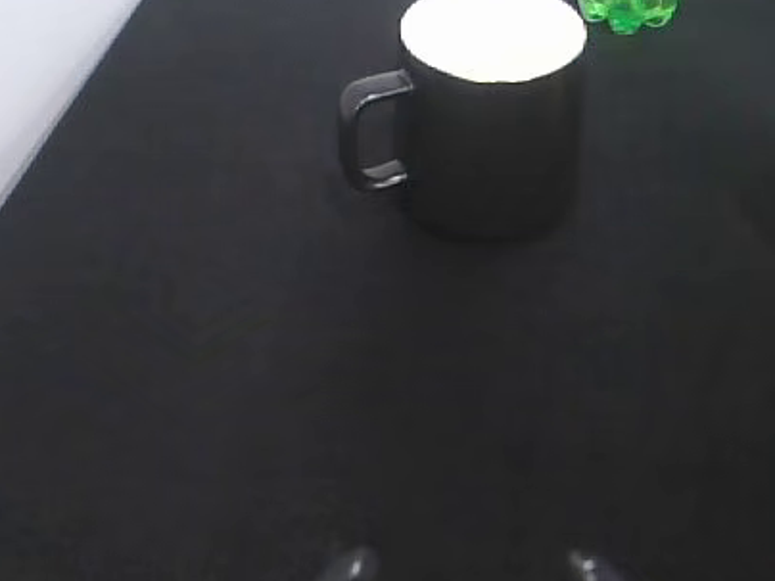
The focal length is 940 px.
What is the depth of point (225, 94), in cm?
51.4
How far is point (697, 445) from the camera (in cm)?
35.6
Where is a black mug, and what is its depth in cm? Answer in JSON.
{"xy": [482, 104], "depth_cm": 38.5}
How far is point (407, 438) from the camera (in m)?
0.358
